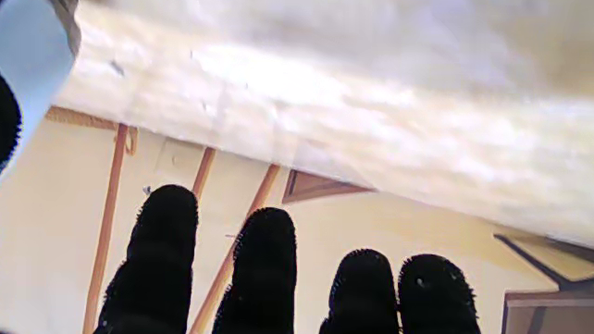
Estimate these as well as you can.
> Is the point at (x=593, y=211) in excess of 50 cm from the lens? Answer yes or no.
no
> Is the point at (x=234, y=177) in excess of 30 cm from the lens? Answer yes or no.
yes
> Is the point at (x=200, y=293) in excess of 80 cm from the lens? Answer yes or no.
no
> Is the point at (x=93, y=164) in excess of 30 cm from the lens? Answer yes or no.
yes
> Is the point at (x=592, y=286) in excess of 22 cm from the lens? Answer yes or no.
yes
